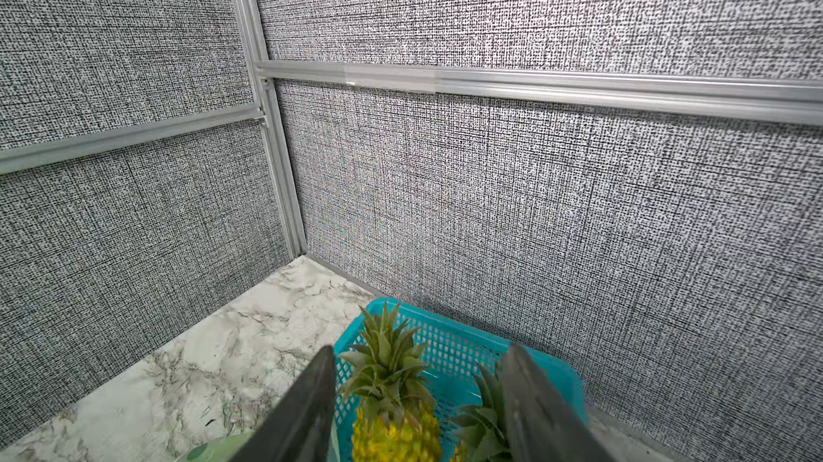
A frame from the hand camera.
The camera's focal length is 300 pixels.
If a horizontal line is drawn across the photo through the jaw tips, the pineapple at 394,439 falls below it.
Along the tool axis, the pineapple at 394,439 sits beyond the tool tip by 12.5 cm.
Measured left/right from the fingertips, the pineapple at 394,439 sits 3.2 cm left.
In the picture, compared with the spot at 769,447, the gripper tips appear higher.
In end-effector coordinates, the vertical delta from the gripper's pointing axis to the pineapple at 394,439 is 29.8 cm down.
